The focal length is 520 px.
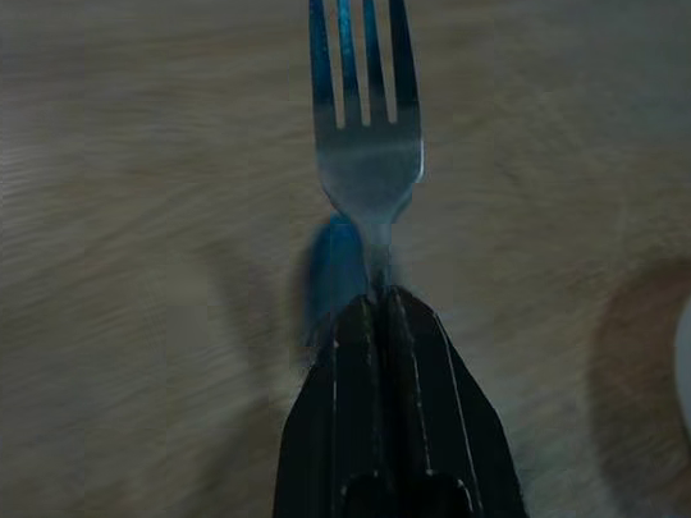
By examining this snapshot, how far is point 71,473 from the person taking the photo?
14.2cm

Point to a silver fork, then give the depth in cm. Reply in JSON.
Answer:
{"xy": [365, 149], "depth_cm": 11.7}

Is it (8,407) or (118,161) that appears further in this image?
(118,161)

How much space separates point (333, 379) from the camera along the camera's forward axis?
0.252 feet

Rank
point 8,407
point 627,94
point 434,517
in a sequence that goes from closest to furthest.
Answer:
point 434,517 → point 8,407 → point 627,94

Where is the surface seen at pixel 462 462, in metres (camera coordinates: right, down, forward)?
(0.015, 0.026, 0.066)

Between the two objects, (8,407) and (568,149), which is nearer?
(8,407)

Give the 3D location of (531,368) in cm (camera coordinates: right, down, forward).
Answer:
(6.5, 3.8, 18.2)

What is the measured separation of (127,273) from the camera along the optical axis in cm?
17.1

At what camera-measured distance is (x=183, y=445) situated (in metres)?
0.151

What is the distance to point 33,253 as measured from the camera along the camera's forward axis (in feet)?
0.549

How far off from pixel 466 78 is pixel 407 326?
19.3 cm

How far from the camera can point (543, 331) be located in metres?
0.190

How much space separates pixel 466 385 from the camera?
0.252 feet

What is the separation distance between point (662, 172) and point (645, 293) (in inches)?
2.78

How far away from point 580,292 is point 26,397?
19.3 cm

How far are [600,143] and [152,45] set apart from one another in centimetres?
21.0

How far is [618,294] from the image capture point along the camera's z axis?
20.4cm
